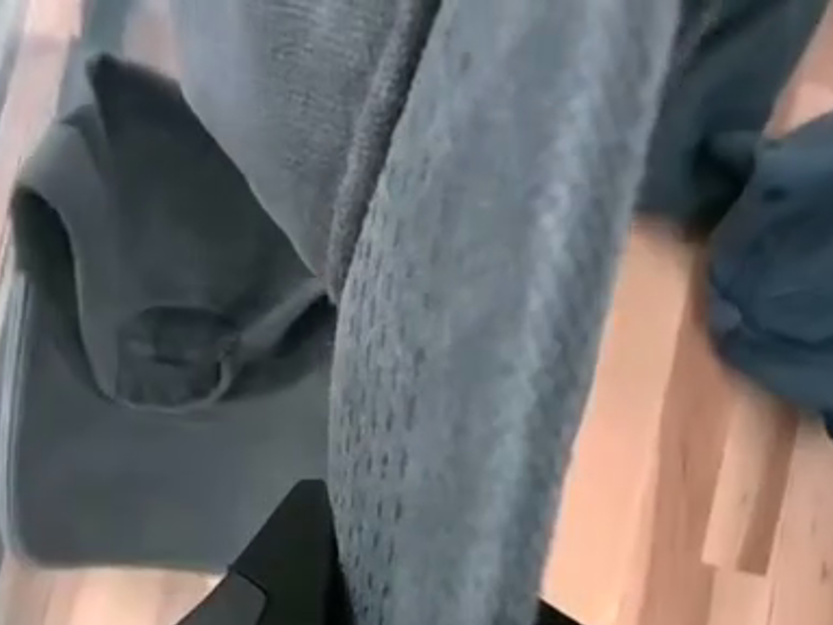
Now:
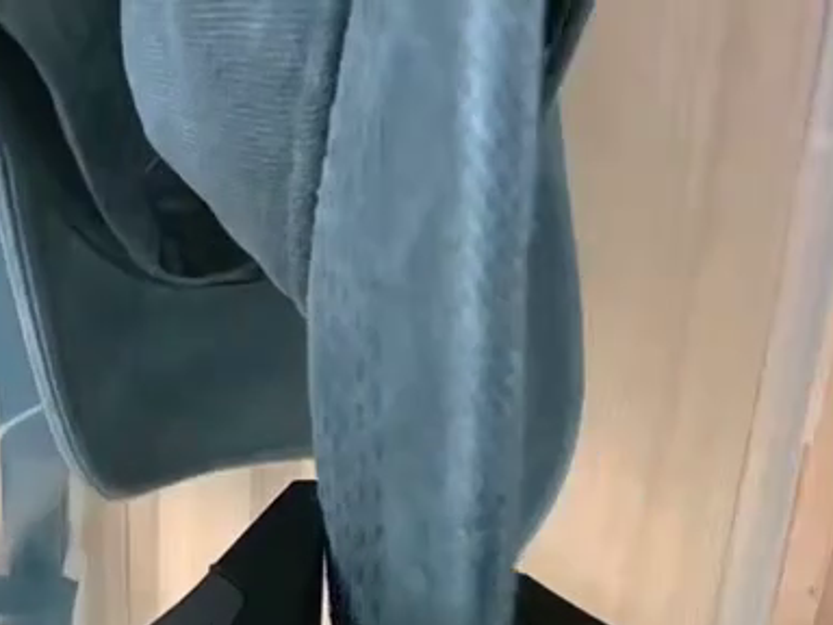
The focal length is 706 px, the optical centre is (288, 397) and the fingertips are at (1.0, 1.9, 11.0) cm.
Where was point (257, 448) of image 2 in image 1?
[179, 553]
